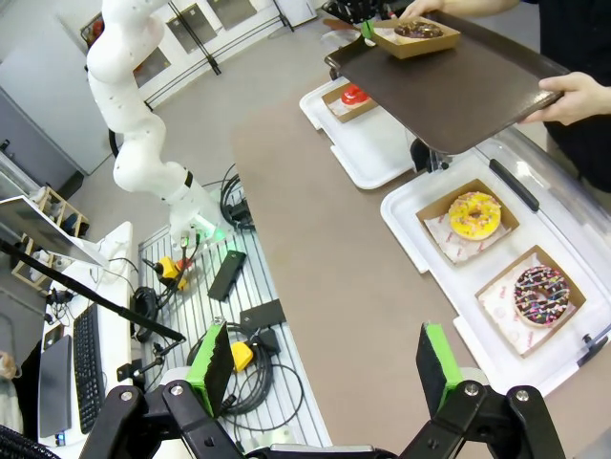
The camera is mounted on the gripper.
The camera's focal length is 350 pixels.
Can you tell me whether the point at column 222, row 66 or the point at column 293, row 50 is closer to the camera?

the point at column 293, row 50

Report the depth value at the point at column 528, row 346. Answer in meters.

roughly 0.43 metres

Is the point at column 287, row 60 more than 6 metres from where the picture was taken?

nope

Compute the depth of the point at column 294, row 279 in camera coordinates. Answer in meters.

roughly 0.68 metres

